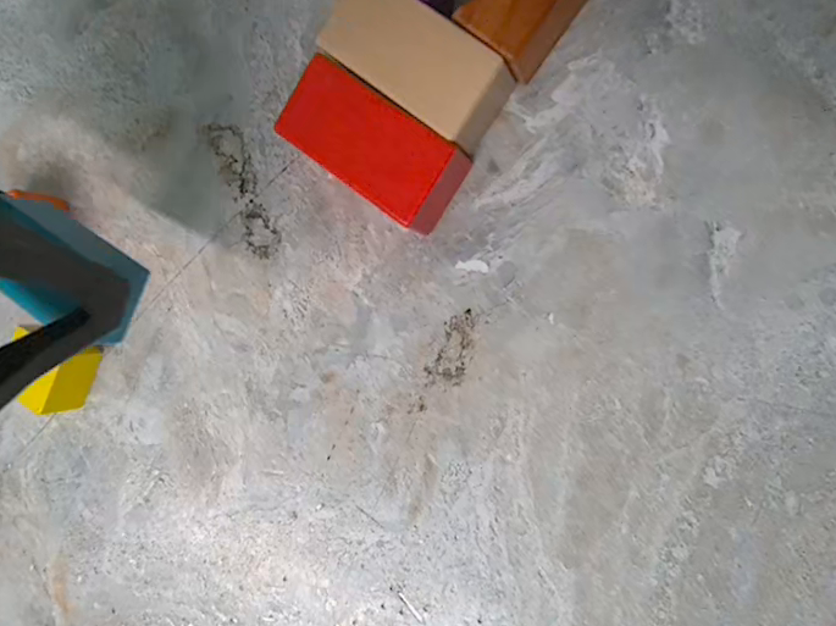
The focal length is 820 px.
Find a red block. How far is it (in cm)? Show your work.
Location: (347, 126)
Endpoints: (295, 91), (449, 200)
Apparent size = √((449 − 295)² + (200 − 91)²) = 189 px
Physical size ≈ 6.3 cm
Distance from the camera = focal length × physical size ÷ apparent size = 820 × 6.3 ÷ 189 = 27.3 cm
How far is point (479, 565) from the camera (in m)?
0.282
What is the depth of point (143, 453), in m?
0.324
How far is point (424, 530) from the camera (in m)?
0.289
